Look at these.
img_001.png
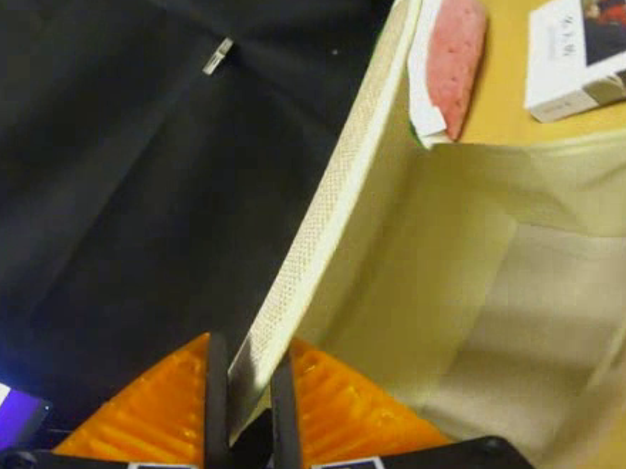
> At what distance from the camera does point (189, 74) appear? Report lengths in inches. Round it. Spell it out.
forty-two inches
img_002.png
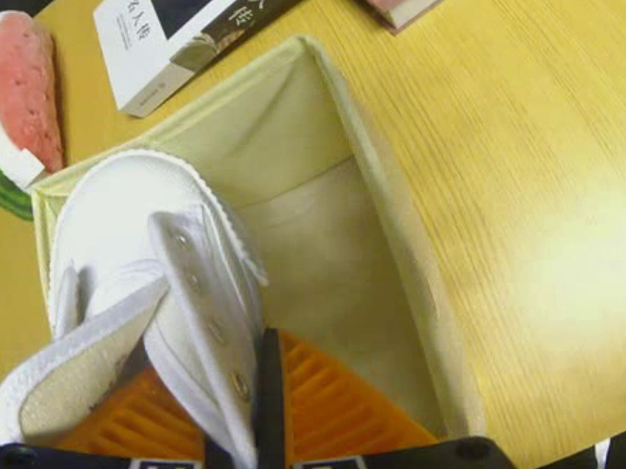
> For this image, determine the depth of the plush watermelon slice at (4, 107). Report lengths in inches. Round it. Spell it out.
sixteen inches
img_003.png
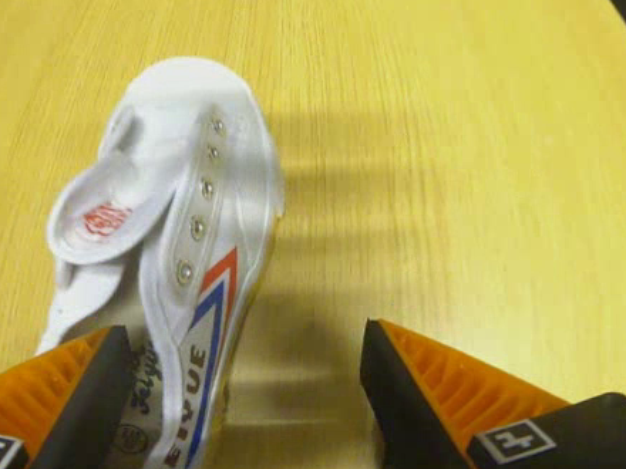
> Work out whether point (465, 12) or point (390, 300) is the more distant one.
point (465, 12)
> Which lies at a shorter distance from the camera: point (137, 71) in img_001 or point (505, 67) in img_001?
point (505, 67) in img_001
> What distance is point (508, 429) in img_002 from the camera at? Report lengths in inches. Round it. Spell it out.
twelve inches
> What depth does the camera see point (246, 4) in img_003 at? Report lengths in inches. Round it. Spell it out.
eleven inches
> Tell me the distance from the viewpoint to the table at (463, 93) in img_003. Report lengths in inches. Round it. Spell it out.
ten inches
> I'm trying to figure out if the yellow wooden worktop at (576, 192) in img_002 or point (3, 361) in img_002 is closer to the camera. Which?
the yellow wooden worktop at (576, 192) in img_002
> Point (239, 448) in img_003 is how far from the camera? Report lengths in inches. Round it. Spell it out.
eight inches
